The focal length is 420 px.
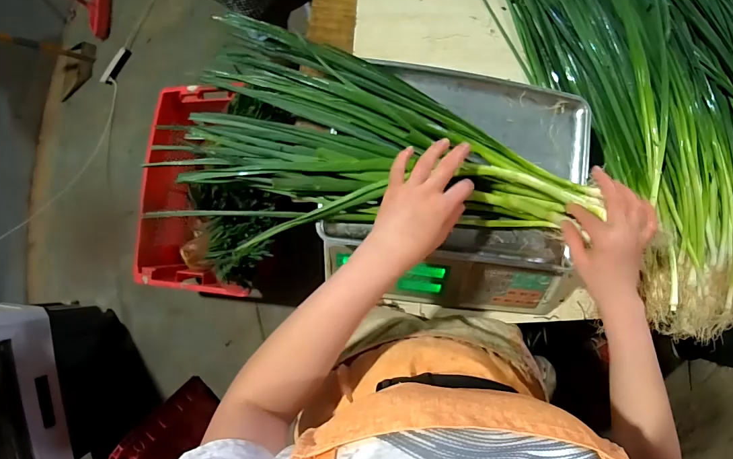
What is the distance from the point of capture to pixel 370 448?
0.219 m

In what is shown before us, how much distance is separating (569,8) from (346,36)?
15.79 inches

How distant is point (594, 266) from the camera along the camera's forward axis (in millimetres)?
386

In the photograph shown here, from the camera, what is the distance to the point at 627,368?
0.352 meters

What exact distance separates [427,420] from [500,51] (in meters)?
0.634

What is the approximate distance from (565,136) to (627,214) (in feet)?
0.554

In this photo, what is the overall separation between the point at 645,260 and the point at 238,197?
880mm

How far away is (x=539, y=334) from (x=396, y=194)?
3.698ft

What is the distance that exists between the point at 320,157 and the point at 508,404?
0.354m

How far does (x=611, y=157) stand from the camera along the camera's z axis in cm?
57.7

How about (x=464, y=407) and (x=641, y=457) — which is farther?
(x=641, y=457)

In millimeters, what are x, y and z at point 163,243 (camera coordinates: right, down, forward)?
(-696, 34, 1297)

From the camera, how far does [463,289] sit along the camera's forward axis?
22.43 inches

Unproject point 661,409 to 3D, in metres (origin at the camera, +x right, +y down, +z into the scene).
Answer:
(0.308, 0.189, 0.327)

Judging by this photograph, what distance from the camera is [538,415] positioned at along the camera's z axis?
0.237m

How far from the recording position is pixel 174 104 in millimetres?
1244

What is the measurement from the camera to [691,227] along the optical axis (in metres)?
0.528

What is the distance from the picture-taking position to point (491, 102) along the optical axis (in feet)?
1.689

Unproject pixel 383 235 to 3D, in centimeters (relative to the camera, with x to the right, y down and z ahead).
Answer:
(1.7, 0.6, 42.1)
